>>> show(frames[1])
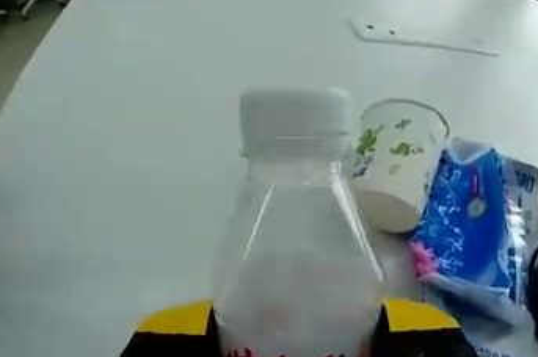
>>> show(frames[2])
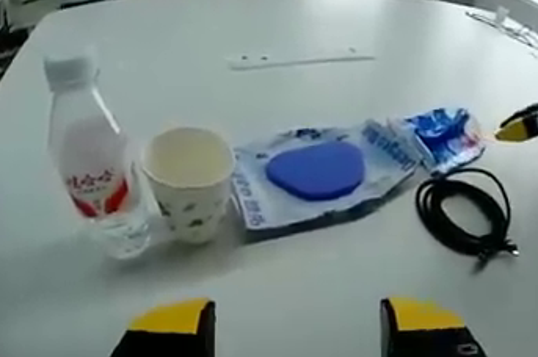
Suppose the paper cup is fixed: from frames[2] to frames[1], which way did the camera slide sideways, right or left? left
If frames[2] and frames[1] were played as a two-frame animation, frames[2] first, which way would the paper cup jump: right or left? right
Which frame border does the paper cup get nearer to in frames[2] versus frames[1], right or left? left
